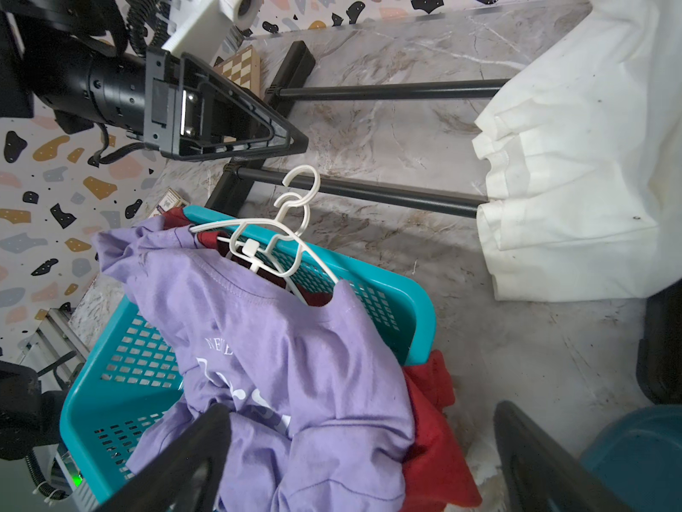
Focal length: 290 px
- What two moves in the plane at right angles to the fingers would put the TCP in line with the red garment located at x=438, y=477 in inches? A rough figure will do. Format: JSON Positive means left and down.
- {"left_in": -2, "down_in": 3}
